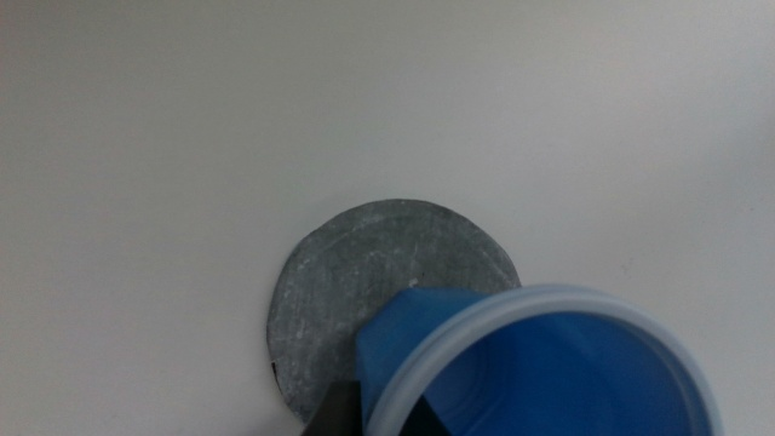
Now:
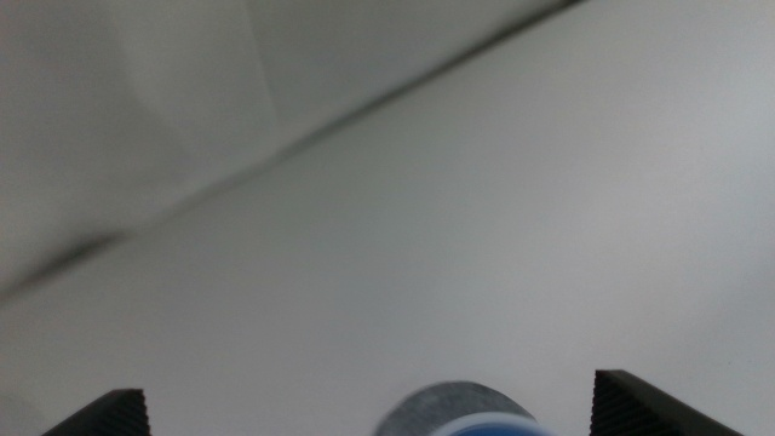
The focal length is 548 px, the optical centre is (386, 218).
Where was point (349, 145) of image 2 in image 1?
out of view
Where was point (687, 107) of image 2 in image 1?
out of view
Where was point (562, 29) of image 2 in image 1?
out of view
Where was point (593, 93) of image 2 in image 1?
out of view
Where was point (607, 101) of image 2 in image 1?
out of view
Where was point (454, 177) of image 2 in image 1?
out of view
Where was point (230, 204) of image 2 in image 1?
out of view
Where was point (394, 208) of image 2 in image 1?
out of view
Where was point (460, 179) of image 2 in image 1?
out of view
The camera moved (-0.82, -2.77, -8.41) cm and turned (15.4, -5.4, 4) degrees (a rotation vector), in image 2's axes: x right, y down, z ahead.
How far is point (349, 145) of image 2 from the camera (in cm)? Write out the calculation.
Same point in image 1: out of view, so can't triangulate
Depth by eye: about 30.4 cm
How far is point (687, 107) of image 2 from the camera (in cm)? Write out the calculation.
Same point in image 1: out of view, so can't triangulate
Depth by eye: about 30.0 cm
